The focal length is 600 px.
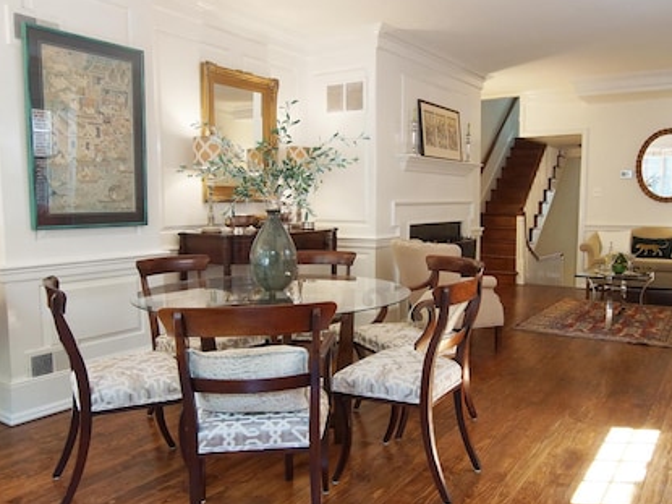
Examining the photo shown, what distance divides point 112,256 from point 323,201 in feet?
7.06

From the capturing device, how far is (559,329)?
5.12 m

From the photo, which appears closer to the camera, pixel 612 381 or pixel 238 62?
pixel 612 381

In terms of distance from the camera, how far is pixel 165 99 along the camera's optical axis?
4.18 meters

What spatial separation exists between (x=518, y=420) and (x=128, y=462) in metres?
1.92

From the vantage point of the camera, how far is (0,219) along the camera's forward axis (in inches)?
126

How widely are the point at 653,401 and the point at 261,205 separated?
3.18m

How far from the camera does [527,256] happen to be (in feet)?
27.6

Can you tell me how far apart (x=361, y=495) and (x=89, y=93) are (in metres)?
2.63

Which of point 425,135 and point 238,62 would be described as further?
point 425,135

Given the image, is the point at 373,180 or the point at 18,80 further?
the point at 373,180

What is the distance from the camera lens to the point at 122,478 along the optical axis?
8.45 feet

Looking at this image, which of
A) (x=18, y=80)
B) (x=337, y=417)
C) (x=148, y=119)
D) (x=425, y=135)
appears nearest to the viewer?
(x=337, y=417)

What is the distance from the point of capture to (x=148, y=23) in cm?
382

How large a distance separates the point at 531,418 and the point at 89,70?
10.2ft

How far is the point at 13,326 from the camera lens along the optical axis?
3.27m

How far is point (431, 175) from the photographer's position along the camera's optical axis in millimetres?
5924

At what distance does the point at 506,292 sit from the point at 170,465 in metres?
5.34

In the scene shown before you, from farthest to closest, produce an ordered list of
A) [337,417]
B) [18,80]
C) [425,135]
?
[425,135] > [18,80] > [337,417]

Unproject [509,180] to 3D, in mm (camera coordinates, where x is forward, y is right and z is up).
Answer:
(8742, 2596, 1064)

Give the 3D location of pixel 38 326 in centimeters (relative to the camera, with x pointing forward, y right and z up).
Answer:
(337, -159, -40)

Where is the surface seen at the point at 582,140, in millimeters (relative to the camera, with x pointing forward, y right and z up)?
(7979, 3394, 1539)

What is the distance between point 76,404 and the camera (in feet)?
7.97
